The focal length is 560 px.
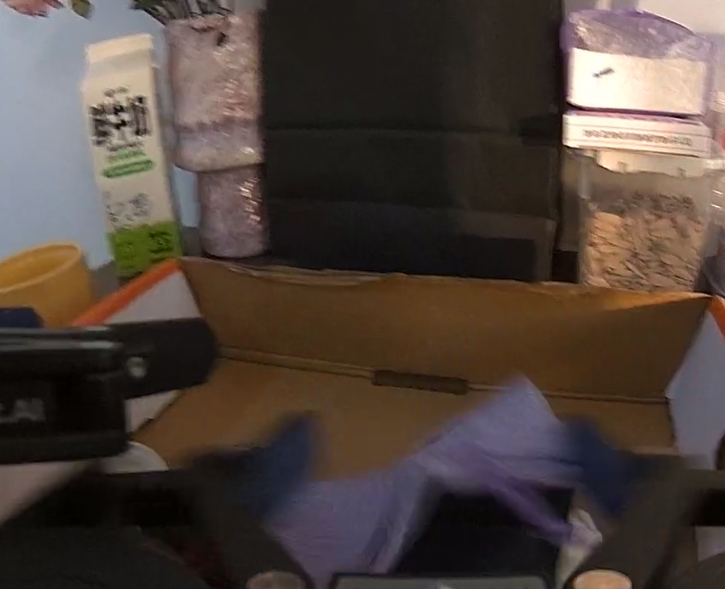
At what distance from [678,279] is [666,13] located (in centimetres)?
24.4

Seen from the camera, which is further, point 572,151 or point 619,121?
point 572,151

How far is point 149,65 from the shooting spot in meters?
0.466

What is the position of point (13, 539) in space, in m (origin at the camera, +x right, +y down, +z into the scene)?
(-0.049, 0.033, 0.060)

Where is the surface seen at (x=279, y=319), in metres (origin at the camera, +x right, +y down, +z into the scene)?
(-0.052, 0.016, 0.345)

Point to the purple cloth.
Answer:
(476, 455)

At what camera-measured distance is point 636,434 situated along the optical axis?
0.260m

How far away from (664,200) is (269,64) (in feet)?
1.131

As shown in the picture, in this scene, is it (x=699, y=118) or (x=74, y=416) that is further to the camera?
(x=699, y=118)

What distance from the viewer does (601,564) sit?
2.22 inches

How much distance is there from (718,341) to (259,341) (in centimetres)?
27.3

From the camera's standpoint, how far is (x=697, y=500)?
0.222ft

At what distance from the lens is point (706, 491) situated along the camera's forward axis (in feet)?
0.226

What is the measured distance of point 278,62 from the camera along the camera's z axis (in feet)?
1.475

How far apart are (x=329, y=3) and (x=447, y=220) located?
20.7 cm

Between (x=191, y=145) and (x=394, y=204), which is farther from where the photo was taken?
(x=191, y=145)

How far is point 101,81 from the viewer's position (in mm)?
457

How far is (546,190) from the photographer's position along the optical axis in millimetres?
394
